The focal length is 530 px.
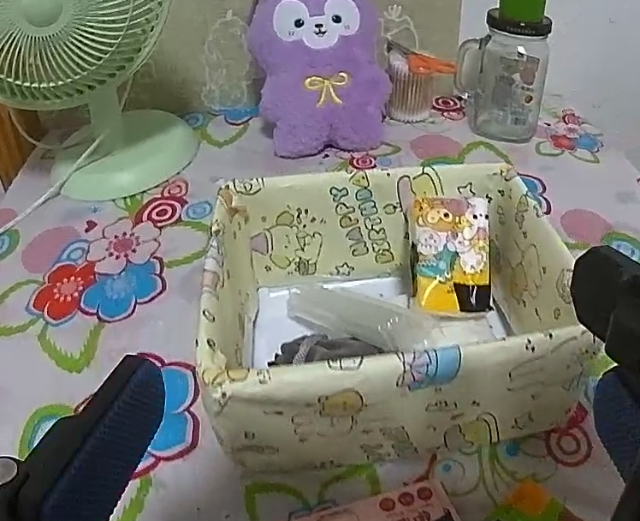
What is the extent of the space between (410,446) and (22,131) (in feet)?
1.924

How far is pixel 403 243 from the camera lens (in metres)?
0.364

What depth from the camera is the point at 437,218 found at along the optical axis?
0.319m

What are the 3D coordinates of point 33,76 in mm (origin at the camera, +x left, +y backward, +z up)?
(245, -377, 146)

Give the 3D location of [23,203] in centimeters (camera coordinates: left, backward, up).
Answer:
(32.3, -50.4, 5.4)

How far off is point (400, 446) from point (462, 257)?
0.402 ft

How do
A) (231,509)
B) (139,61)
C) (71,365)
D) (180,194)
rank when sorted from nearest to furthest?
1. (231,509)
2. (71,365)
3. (139,61)
4. (180,194)

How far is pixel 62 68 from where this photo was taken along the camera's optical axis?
0.377 meters

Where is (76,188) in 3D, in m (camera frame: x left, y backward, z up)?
(0.255, -0.504, 0.069)

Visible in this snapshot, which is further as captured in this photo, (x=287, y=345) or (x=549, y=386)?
(x=287, y=345)

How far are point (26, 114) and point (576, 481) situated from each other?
2.305 feet

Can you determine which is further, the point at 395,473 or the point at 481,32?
the point at 481,32

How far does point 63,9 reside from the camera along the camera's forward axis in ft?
1.117

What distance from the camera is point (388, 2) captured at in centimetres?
57.8

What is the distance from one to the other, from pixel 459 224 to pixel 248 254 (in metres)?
0.140

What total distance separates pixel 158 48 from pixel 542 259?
1.697 ft

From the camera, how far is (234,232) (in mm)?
326

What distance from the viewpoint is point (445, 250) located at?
31.5 cm

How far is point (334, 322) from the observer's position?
0.310 m

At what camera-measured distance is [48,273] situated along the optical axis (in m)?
0.419

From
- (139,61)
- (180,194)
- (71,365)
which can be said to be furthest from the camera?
(180,194)

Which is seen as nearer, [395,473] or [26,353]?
[395,473]

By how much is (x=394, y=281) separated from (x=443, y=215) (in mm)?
77
